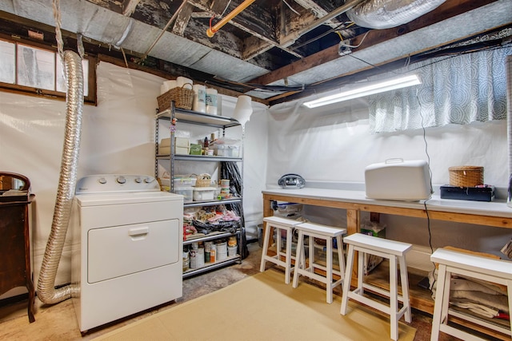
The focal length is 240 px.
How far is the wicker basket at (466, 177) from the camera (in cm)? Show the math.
Edge pixels: (448, 176), (483, 176)
True size ≈ 29.7 cm
Apparent size = 483 - 448 = 35 px
Depth = focal length * true size / apparent size = 240 * 29.7 / 35 = 203.7 cm
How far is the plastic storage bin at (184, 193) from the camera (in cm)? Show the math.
Edge pixels: (174, 192), (193, 192)
True size ≈ 20.5 cm
Apparent size = 193 - 174 = 19 px
Depth = focal length * true size / apparent size = 240 * 20.5 / 19 = 258.9 cm
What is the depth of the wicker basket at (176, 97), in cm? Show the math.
Edge pixels: (156, 100), (193, 97)
True size ≈ 37.7 cm
Apparent size = sqrt((193 - 156)^2 + (100 - 97)^2) = 37 px
Depth = focal length * true size / apparent size = 240 * 37.7 / 37 = 244.5 cm
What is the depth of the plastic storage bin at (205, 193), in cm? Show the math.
Edge pixels: (193, 194), (215, 193)
True size ≈ 25.1 cm
Apparent size = sqrt((215 - 193)^2 + (194 - 193)^2) = 22 px
Depth = focal length * true size / apparent size = 240 * 25.1 / 22 = 273.8 cm
